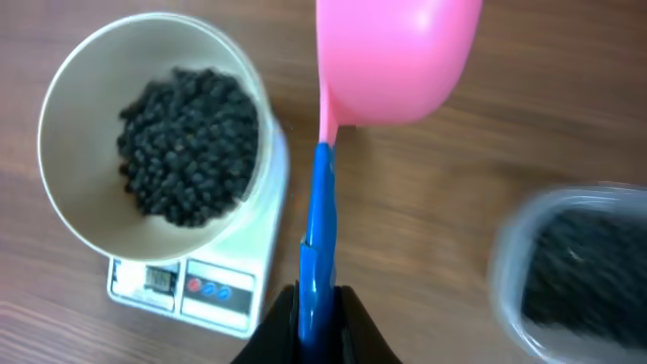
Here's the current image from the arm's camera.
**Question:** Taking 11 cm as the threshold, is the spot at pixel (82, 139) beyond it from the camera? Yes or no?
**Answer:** Yes

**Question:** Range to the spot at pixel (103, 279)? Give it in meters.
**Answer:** About 0.333 m

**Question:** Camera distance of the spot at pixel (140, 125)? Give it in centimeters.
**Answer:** About 26.8 cm

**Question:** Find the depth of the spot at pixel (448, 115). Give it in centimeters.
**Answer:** About 29.0 cm

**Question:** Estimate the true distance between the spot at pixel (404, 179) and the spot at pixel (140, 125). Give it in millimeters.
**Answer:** About 230 mm

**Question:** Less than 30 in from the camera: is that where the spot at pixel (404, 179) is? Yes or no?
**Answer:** Yes

